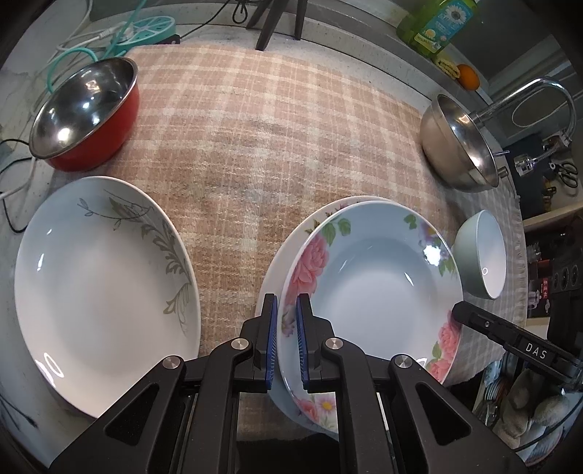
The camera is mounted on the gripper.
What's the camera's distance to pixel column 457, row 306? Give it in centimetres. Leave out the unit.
15.4
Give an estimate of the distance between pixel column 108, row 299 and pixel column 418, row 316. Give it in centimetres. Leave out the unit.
25.8
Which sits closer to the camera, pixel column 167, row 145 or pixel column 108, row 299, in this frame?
pixel column 108, row 299
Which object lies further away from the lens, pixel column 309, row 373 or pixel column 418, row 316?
pixel column 418, row 316
